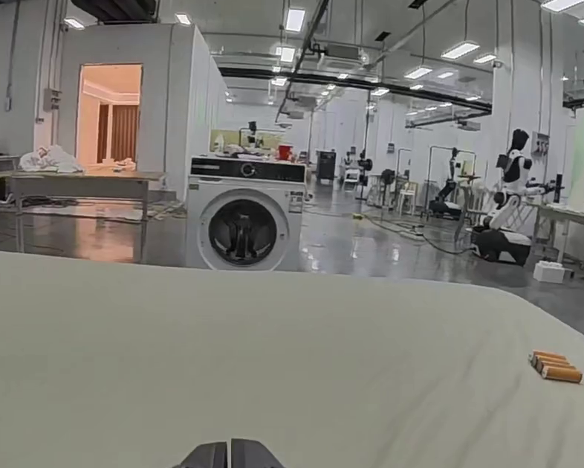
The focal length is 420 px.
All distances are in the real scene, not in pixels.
how far apart the spot at (142, 36) and the spot at (523, 65)
Answer:
~21.1 feet
how far apart the spot at (516, 457) and the spot at (534, 326)
Answer:
~1.8 feet
how far apart the spot at (48, 117) and the spot at (378, 179)
Answer:
~19.7 feet
From where this photo was taken, how far away is the spot at (231, 329)?
Answer:
~2.3 feet
Guess how far the spot at (534, 326) is from the lens.
Answer:
~2.8 feet
